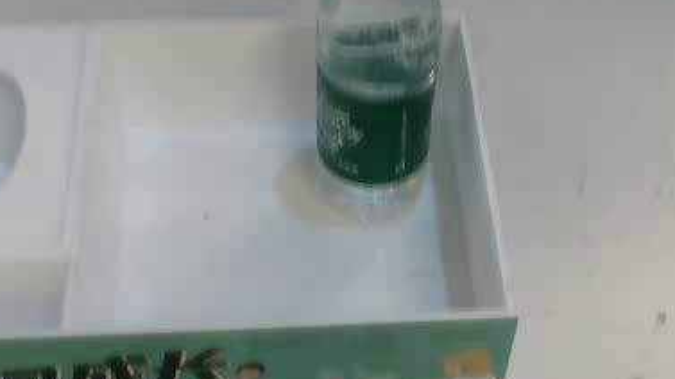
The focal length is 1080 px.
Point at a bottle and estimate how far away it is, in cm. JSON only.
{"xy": [378, 11], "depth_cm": 48.1}
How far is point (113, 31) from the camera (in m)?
0.57
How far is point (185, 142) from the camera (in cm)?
62.9
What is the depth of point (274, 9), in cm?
69.8
